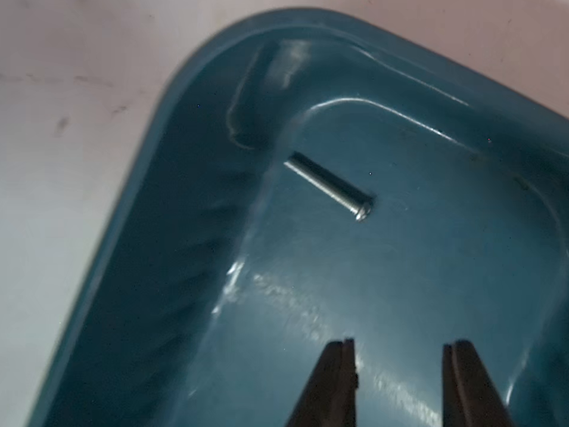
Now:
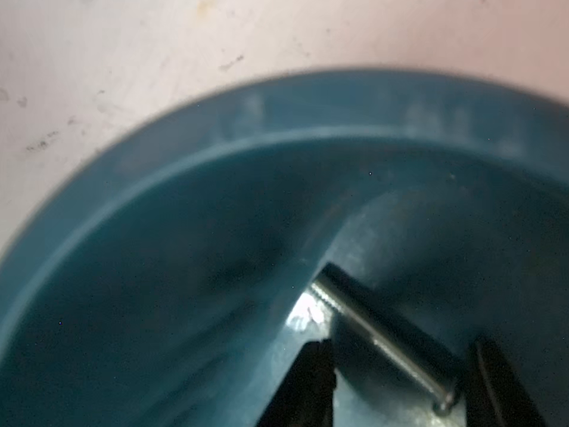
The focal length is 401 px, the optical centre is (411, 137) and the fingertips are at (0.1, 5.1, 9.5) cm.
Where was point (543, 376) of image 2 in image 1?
[411, 192]
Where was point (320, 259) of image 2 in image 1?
[288, 151]
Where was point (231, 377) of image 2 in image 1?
[240, 226]
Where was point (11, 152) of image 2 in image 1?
[104, 114]
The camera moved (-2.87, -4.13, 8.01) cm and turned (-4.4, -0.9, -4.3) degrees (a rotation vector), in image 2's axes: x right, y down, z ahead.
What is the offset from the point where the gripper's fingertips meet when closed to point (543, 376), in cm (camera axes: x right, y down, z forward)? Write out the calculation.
In image 1: (411, 192)
Lens distortion: small
Without the rotation = (411, 192) rotated by (4.4, 0.9, 4.3) degrees = (414, 161)
Shift in y = 161 - 376 = -215 px
Pixels from centre = 161 - 137 = 24 px
Depth = (focal length * move down - pixels from centre * move ahead) / shift = (401 * (-4.13) - 24 * 8.01) / (-215) = (-1656.13 - 192.24) / (-215) = -1848.37 / (-215) = 8.6 cm
Right of the camera ≈ 2.9 cm
Down from the camera ≈ 4.8 cm
Offset = (right, down, depth) - fingertips = (2.9, 4.8, 8.6) - (0.1, 5.1, 9.5) = (2.8, -0.3, -0.9) cm
Between the fingers? maybe
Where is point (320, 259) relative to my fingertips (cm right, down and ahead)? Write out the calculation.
In image 1: (288, 151)
Lens distortion: small
Without the rotation = (288, 151) rotated by (4.4, 0.9, 4.3) degrees = (295, 111)
Shift in y = 111 - 259 = -148 px
Pixels from centre = 111 - 137 = -26 px
Depth = (focal length * move down - pixels from centre * move ahead) / shift = (401 * (-4.13) - (-26) * 8.01) / (-148) = (-1656.13 - (-208.26)) / (-148) = -1447.87 / (-148) = 9.8 cm
Right of the camera ≈ -2.2 cm
Down from the camera ≈ 2.8 cm
Offset = (right, down, depth) - fingertips = (-2.2, 2.8, 9.8) - (0.1, 5.1, 9.5) = (-2.3, -2.3, 0.3) cm
Between the fingers? no
